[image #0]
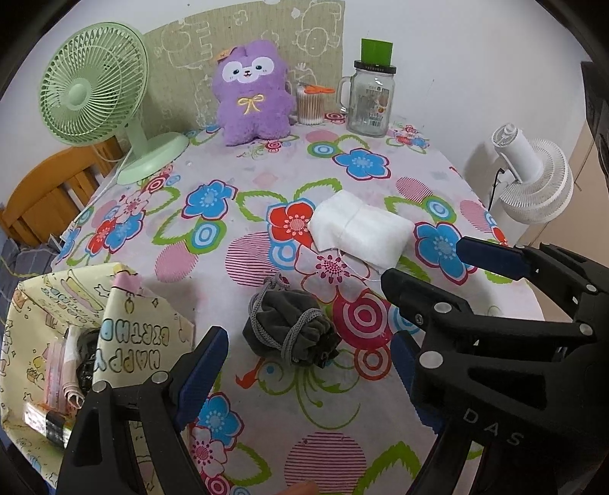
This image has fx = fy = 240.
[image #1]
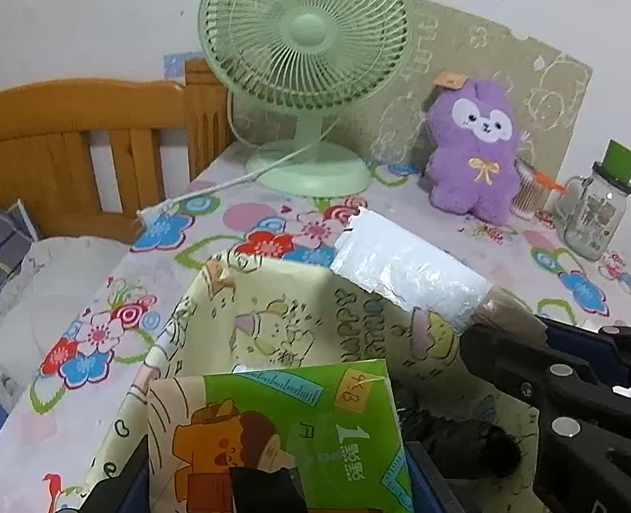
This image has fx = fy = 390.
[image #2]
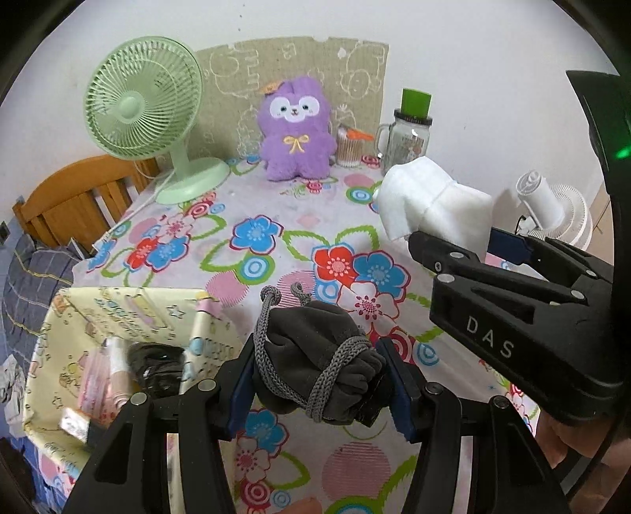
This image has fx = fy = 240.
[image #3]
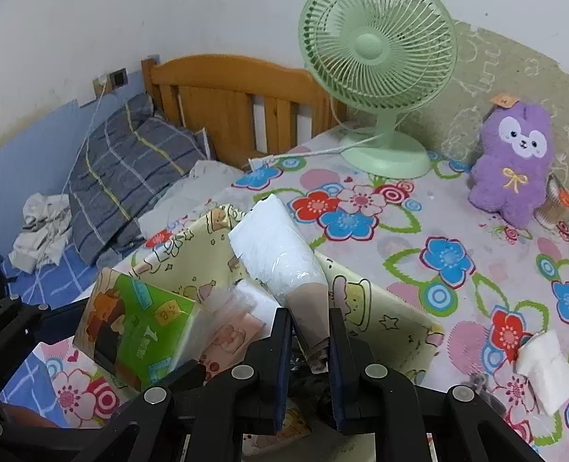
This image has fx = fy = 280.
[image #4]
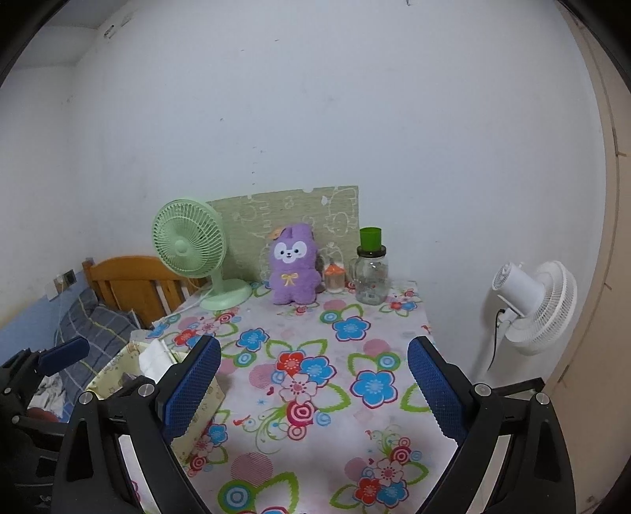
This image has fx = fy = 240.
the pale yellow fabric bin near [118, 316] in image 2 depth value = 159 millimeters
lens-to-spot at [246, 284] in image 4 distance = 738 millimeters
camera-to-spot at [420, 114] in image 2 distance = 327 millimeters
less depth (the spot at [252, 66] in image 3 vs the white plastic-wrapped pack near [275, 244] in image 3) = The white plastic-wrapped pack near [275, 244] in image 3
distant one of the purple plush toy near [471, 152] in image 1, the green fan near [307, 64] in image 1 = The purple plush toy
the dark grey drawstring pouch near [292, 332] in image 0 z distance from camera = 140 millimeters
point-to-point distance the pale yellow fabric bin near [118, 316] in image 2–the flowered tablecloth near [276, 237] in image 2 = 222 millimeters
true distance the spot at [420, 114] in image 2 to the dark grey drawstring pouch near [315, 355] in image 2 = 431 millimeters
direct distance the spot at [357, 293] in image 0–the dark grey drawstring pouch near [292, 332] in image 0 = 77 millimeters
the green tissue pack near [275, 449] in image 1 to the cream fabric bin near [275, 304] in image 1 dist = 130 millimeters
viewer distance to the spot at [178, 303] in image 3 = 123 millimeters
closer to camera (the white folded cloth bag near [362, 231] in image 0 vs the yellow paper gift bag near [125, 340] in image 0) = The yellow paper gift bag
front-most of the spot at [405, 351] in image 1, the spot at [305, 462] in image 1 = The spot at [305, 462] in image 1
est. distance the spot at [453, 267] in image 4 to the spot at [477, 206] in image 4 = 207 millimeters
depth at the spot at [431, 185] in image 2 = 131 millimeters
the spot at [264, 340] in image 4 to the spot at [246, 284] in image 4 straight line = 270 millimeters
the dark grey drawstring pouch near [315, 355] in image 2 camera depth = 94 millimeters
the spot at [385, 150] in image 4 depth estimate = 574 millimeters
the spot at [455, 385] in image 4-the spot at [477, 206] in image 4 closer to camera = The spot at [455, 385] in image 4
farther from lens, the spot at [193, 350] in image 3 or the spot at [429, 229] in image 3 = The spot at [429, 229] in image 3
